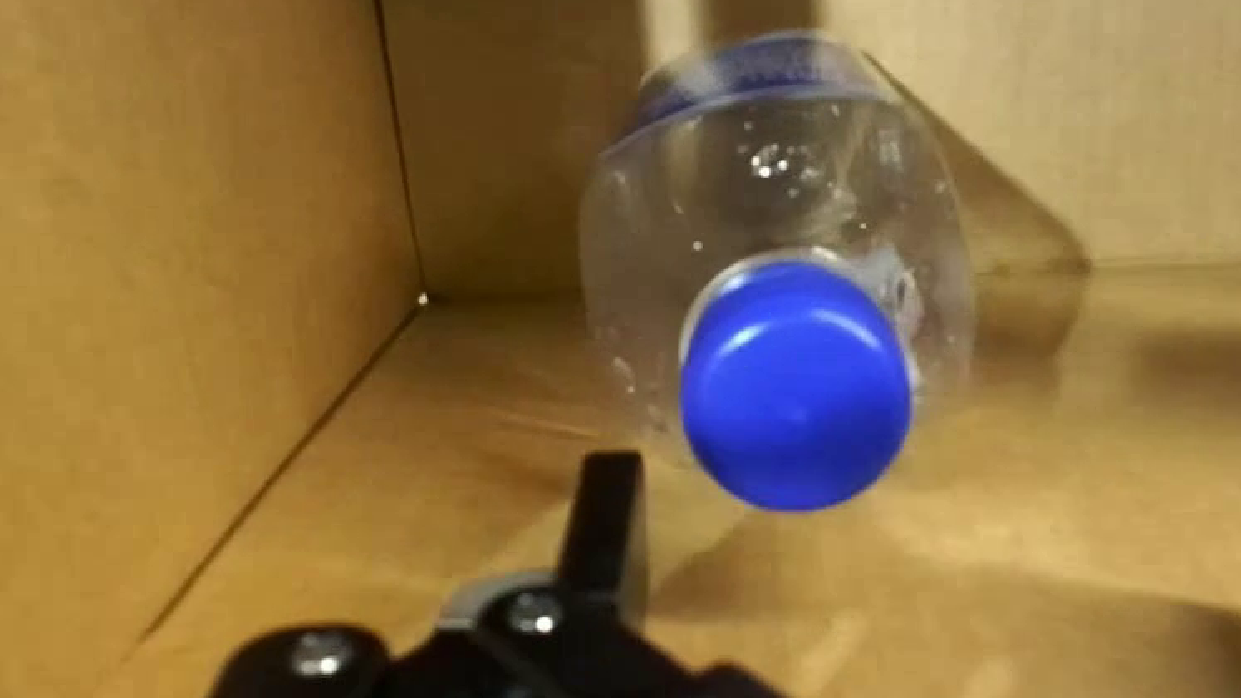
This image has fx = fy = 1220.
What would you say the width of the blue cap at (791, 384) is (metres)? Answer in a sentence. A grasp on the blue cap at (791, 384) requires a jaw opening of about 0.029 m.
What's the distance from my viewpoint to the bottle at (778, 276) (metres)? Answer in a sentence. Relative to the camera, the bottle at (778, 276) sits at a depth of 0.157 m.
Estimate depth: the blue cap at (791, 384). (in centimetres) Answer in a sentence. In this image, the depth of the blue cap at (791, 384) is roughly 15.1 cm.
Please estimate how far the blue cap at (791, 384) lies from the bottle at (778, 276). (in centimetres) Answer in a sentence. The real-world distance between the blue cap at (791, 384) and the bottle at (778, 276) is approximately 1.6 cm.
